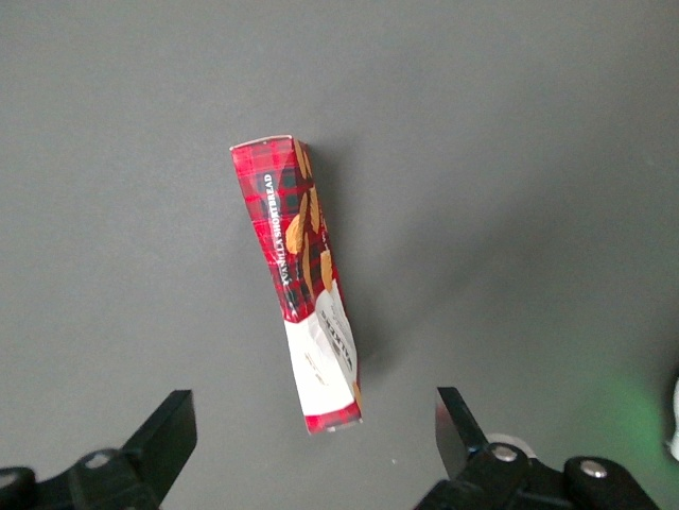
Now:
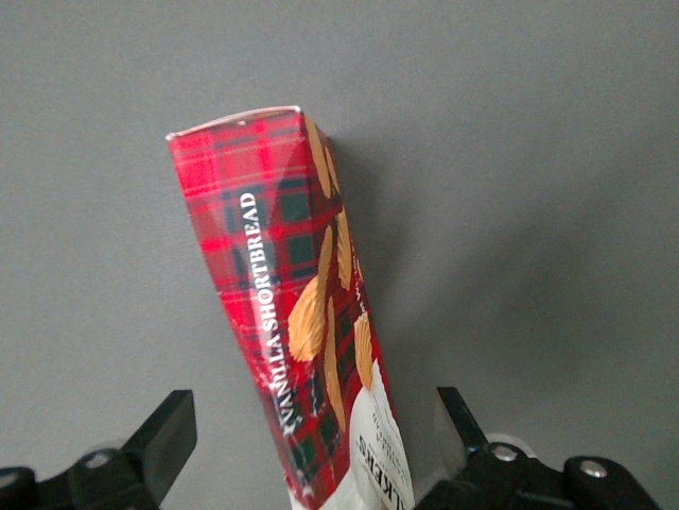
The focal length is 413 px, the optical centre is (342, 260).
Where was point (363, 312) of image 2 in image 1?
[326, 250]
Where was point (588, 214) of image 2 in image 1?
[462, 192]
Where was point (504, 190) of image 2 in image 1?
[412, 177]
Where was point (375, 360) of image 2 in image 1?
[334, 279]
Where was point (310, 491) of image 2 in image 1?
[295, 313]
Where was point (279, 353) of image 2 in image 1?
[281, 247]
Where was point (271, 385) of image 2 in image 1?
[277, 261]
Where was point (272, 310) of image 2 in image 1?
[278, 227]
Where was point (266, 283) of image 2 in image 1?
[276, 215]
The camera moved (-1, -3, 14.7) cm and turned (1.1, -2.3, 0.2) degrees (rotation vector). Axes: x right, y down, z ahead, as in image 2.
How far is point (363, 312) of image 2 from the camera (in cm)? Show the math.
Match in image 1: (326, 250)
Lens distortion: small
Without the rotation = (326, 250) rotated by (-1.1, 2.3, -0.2) degrees = (343, 258)
Disparity in y = 258 - 312 = -54 px
Pixels from centre = 258 - 260 = -2 px
Depth = (focal length · move down - pixels from centre · move ahead) / disparity = (413 · (-3) - (-2) · 14.7) / (-54) = (-1239 - (-29.4)) / (-54) = -1209.6 / (-54) = 22.4 cm
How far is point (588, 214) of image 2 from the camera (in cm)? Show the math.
Match in image 1: (462, 192)
Lens distortion: small
Without the rotation = (462, 192) rotated by (-1.1, 2.3, -0.2) degrees = (480, 199)
Disparity in x = 480 - 588 = -108 px
Pixels from centre = 480 - 342 = 138 px
Depth = (focal length · move right - pixels from centre · move ahead) / disparity = (413 · (-1) - 138 · 14.7) / (-108) = (-413 - 2028.6) / (-108) = -2441.6 / (-108) = 22.6 cm
